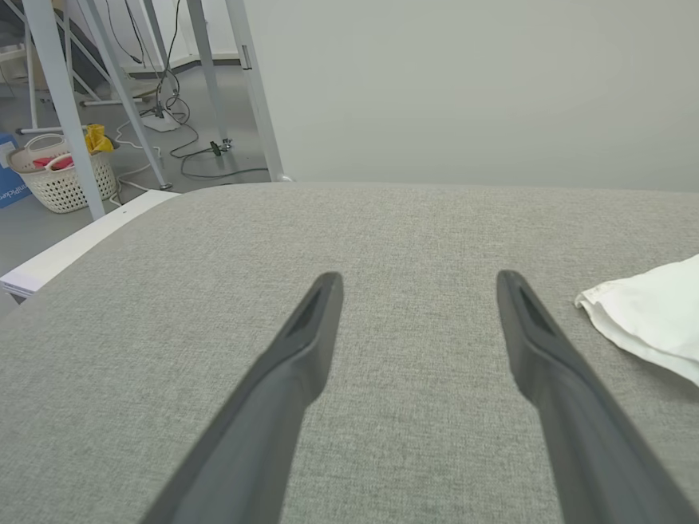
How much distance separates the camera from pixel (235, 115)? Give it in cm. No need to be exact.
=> 195 cm.
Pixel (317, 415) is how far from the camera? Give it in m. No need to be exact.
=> 0.19 m.
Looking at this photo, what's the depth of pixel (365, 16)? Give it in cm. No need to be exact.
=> 51 cm.
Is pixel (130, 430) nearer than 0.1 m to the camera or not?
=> Nope.
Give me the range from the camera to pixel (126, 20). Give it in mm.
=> 2248 mm.
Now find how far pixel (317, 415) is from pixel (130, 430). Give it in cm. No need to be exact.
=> 9 cm.
